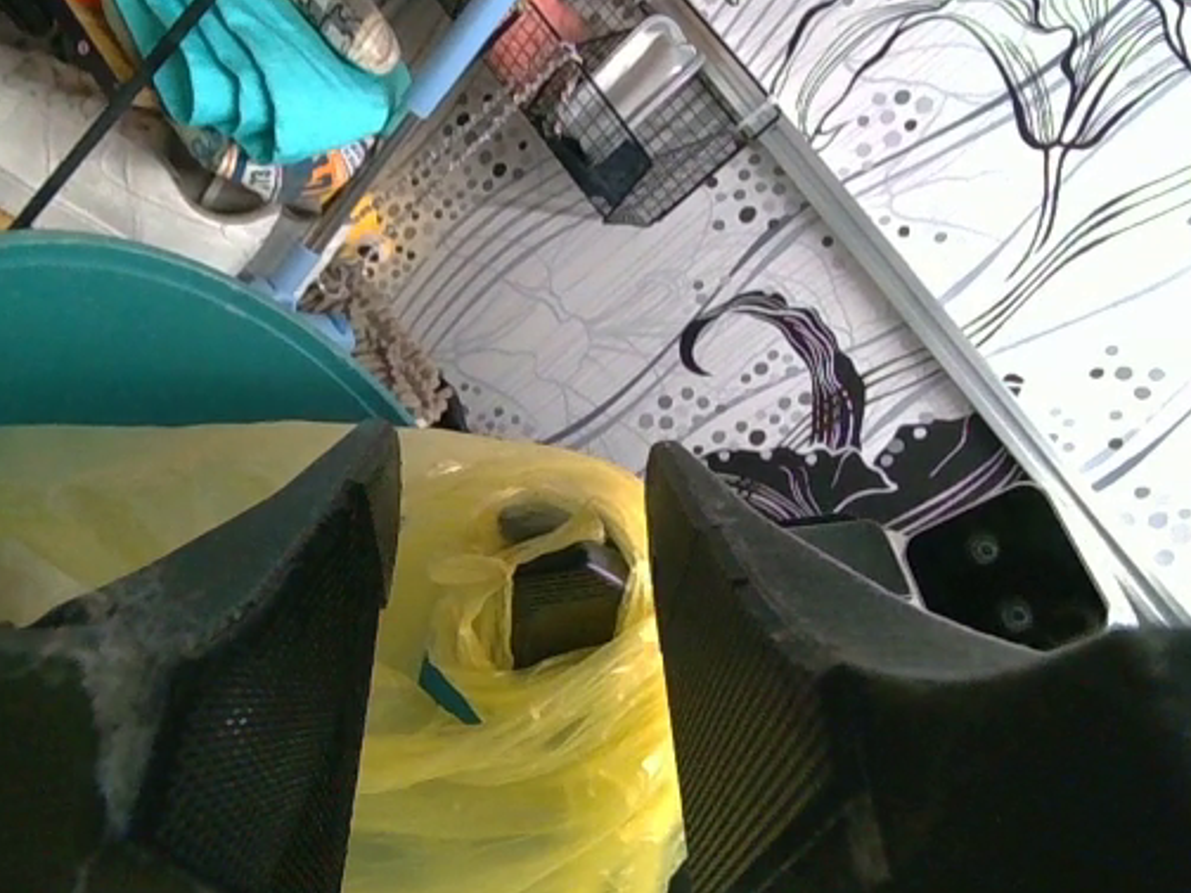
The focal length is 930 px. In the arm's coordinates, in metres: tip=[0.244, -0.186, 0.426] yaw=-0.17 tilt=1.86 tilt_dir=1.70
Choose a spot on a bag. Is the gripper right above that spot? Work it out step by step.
Bag: pixel (531, 766)
Where the gripper would land: (454, 503)
Offset right in the image ≈ 0.038 m
Offset up in the image ≈ -0.019 m
Image right, in the arm's axes = (cos(yaw), sin(yaw)) = (cos(-0.17), sin(-0.17)) = (0.986, -0.169)
Image up, in the arm's axes = (-sin(yaw), cos(yaw)) = (0.169, 0.986)
Move = offset right * image right + offset up * image up = 0.038 * (0.986, -0.169) + (-0.019) * (0.169, 0.986) = (0.034, -0.025) m
New position = tip + move = (0.244, -0.186) + (0.034, -0.025) = (0.278, -0.211) m
Distance to move = sqrt(0.034^2 + (-0.025)^2) = 0.042 m
Lined up (within 0.02 m)? 0.042 >= 0.02, so no
